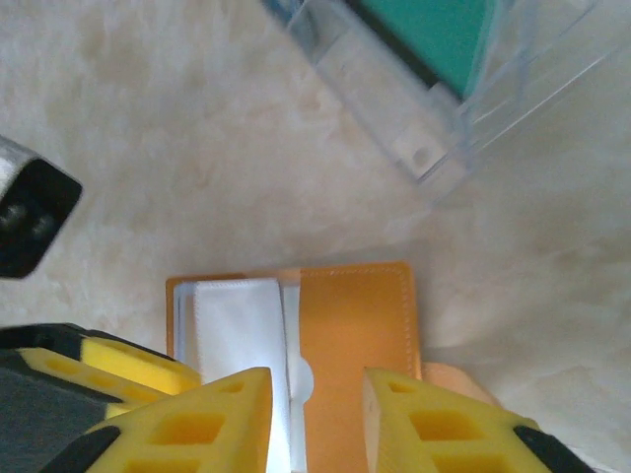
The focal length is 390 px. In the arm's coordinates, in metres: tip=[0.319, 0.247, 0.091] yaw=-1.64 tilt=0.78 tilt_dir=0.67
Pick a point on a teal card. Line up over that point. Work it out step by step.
Teal card: at (434, 34)
Going straight down, the gripper lands at: (419, 344)
Gap right in the picture ≈ 0.023 m
Gap up in the picture ≈ 0.098 m
Picture right, in the arm's axes = (cos(yaw), sin(yaw)) = (cos(-1.64), sin(-1.64)) = (-0.069, -0.998)
Picture up, in the arm's axes = (-sin(yaw), cos(yaw)) = (0.998, -0.069)
Move = gap right × picture right + gap up × picture up = 0.023 × (-0.069, -0.998) + 0.098 × (0.998, -0.069) = (0.096, -0.030) m
Target = tip + move = (0.319, 0.247) + (0.096, -0.030) = (0.415, 0.217) m
Length of the move = √(0.096² + (-0.030)²) = 0.101 m
Lined up to begin with (within 0.02 m)? 0.101 ≥ 0.02, so no
